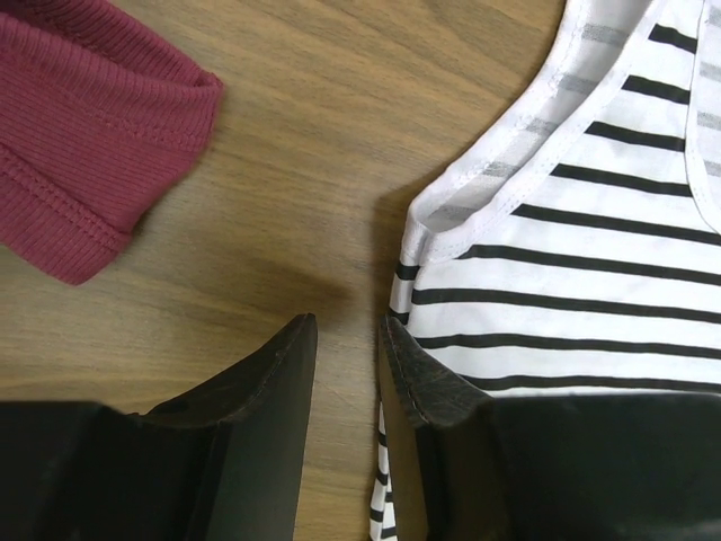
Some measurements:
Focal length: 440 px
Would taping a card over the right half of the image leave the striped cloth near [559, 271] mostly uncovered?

no

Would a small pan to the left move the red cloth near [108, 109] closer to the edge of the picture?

no

